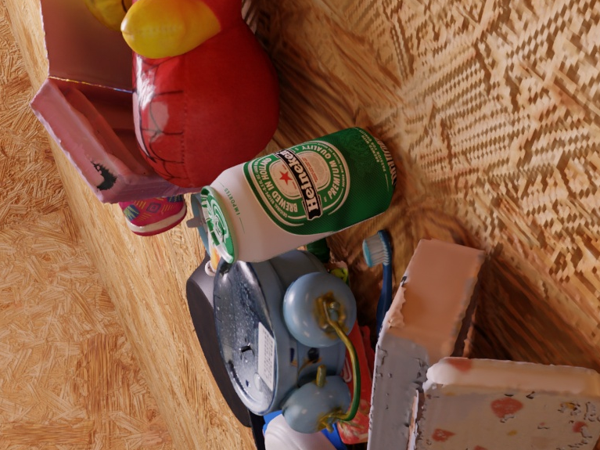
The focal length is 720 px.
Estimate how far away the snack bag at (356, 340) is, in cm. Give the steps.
Endpoints: (324, 239), (350, 444)
Real size ~ 14.8 cm
Size in the image = sqrt((350 - 324)**2 + (444 - 239)**2) = 207 px
Distance = focal length * real size / size in the image = 720 * 14.8 / 207 = 51.5 cm
